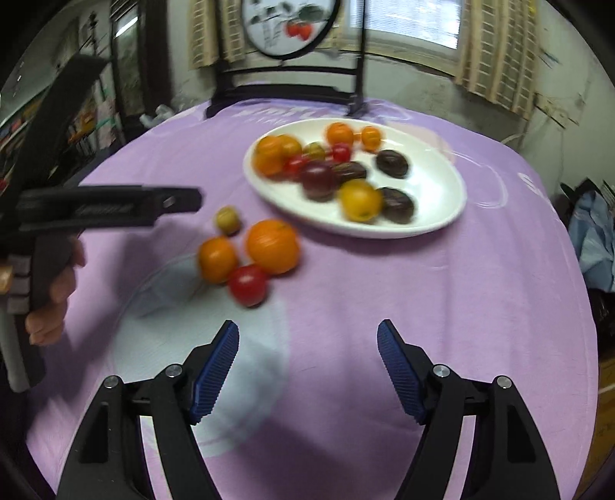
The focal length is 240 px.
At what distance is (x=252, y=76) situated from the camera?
0.95 m

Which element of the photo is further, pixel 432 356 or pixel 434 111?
pixel 434 111

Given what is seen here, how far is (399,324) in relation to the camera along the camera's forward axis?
162 mm

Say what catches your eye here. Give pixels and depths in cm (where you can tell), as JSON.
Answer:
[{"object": "white oval plate", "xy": [434, 180], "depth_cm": 26.2}, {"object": "clear glass plate", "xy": [161, 292]}, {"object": "small yellow-green fruit", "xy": [227, 219], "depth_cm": 20.0}, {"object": "red tomato", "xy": [248, 284], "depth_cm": 15.6}]

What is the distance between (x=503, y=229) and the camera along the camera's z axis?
216mm

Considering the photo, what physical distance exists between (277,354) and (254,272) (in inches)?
2.30

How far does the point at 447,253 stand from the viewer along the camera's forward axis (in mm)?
199

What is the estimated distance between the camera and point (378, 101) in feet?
1.56

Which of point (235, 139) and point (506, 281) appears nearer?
point (506, 281)

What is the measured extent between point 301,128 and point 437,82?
2.838 feet

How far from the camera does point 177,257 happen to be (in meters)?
0.20

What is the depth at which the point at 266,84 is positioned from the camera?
43.2 cm

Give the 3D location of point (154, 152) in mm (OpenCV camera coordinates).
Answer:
(-290, -205, 340)

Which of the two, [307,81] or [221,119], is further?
[307,81]

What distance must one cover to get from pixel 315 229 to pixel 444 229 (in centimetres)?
13.5

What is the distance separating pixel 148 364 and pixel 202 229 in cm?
13.9

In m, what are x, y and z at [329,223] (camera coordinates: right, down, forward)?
(0.015, -0.029, 0.176)

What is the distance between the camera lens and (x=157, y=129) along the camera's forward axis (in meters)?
0.41
